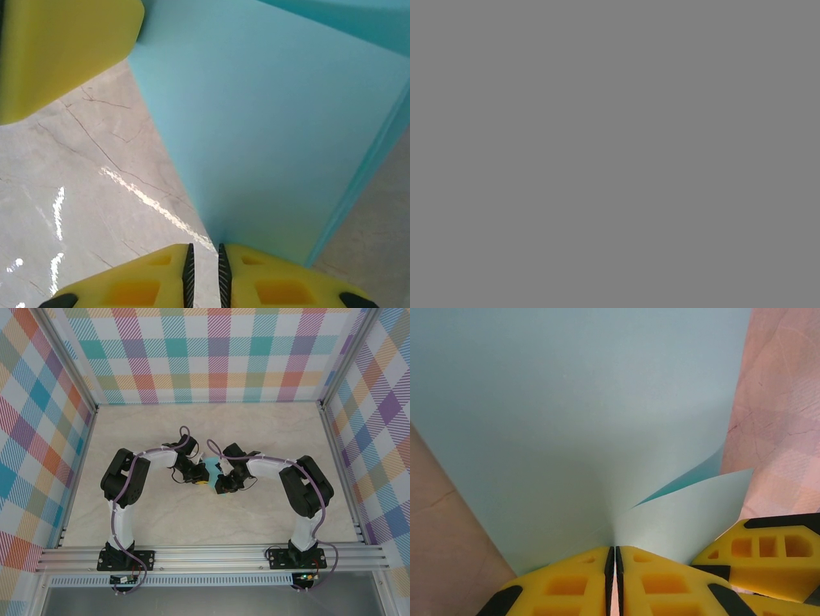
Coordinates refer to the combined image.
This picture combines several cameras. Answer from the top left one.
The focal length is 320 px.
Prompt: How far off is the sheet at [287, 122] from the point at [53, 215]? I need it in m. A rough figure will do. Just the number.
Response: 0.12

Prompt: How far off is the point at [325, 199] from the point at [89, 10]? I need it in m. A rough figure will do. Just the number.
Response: 0.07

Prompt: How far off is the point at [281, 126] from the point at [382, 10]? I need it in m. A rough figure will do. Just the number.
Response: 0.03

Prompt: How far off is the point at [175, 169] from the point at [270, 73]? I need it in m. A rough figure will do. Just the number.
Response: 0.04

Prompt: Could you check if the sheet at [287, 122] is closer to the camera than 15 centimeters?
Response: yes

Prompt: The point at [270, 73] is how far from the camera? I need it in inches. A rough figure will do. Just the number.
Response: 3

